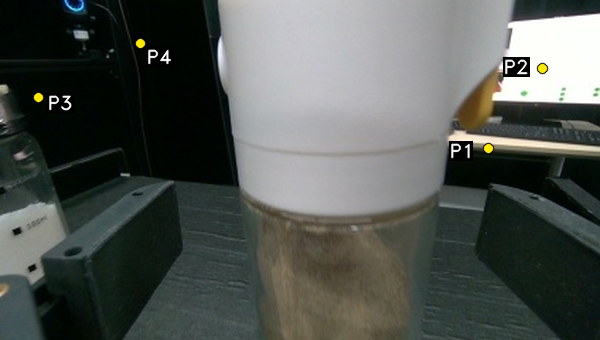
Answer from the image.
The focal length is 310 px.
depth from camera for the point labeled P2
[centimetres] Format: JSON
{"estimate_cm": 146}
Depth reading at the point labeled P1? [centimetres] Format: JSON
{"estimate_cm": 132}
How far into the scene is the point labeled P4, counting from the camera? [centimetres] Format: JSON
{"estimate_cm": 115}
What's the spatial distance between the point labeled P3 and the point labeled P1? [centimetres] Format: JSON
{"estimate_cm": 166}
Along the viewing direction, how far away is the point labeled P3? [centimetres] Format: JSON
{"estimate_cm": 93}
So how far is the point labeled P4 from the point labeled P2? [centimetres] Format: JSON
{"estimate_cm": 179}
